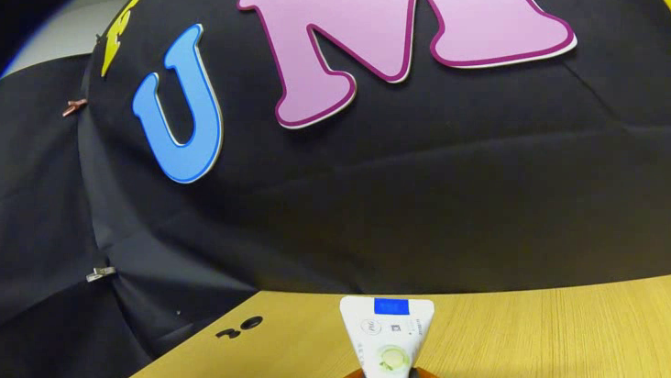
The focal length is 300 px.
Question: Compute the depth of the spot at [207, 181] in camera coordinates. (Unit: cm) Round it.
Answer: About 53 cm from the camera.

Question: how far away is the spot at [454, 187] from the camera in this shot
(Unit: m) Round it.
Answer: About 0.31 m.

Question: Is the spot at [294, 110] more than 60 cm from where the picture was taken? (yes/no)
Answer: No.

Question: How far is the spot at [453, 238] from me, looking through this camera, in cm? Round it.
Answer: The spot at [453, 238] sits about 34 cm away.

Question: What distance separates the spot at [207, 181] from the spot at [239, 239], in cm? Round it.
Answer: My estimate is 15 cm.

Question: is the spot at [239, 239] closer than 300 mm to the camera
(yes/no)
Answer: No.

